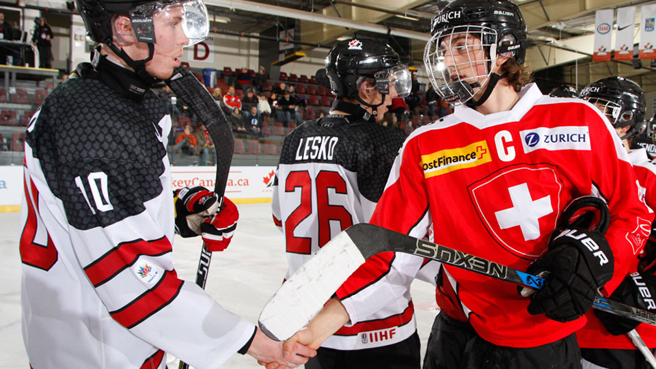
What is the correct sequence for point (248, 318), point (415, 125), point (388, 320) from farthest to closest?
point (415, 125) → point (248, 318) → point (388, 320)

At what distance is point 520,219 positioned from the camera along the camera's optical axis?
1.26m

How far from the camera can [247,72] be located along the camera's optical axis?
1515 centimetres

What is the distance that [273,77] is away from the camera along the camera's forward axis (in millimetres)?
16797

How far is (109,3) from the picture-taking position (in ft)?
3.97

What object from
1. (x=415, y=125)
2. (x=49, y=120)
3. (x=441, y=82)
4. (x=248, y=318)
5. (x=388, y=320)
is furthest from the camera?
(x=415, y=125)

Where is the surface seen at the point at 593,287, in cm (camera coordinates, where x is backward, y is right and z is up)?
(-114, 59, -23)

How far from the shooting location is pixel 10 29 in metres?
10.6

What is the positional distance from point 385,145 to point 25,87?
32.0ft

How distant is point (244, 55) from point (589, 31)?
1133 centimetres

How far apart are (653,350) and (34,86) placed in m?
11.4

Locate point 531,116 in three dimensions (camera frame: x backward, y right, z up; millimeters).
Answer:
(-1333, 533, 178)

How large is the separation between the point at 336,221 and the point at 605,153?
3.15 feet

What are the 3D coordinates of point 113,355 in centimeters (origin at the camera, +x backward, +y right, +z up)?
(-114, -48, -38)

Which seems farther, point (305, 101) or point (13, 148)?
point (305, 101)

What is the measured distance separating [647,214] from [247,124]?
894 cm

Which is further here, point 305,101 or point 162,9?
point 305,101

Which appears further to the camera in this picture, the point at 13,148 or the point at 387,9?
the point at 387,9

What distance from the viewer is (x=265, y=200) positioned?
9539 mm

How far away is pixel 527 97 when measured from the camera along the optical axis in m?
1.36

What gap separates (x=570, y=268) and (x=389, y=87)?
113 cm

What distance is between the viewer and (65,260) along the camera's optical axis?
1123 mm

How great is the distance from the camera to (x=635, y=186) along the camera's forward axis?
126 centimetres
